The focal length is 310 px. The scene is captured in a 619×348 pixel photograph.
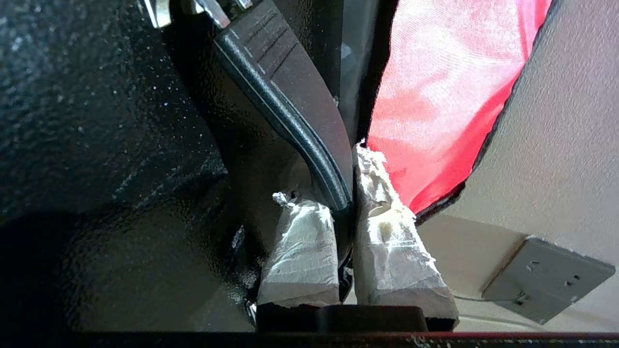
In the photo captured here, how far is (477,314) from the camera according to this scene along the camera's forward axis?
0.526 m

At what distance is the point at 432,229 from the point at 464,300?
0.532 feet

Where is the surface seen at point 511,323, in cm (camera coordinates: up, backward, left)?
(-23.4, -48.7, -31.6)

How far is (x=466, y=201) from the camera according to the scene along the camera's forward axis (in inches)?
15.18

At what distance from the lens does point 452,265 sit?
476 mm

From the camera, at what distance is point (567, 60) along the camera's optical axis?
238 millimetres

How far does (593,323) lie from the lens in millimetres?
401

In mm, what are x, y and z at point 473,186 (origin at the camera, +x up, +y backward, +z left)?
(-13, -363, -190)

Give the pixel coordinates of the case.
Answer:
(96, 120)

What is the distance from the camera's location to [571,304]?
0.401m

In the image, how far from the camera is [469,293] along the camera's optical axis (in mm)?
502

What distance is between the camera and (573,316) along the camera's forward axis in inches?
16.28
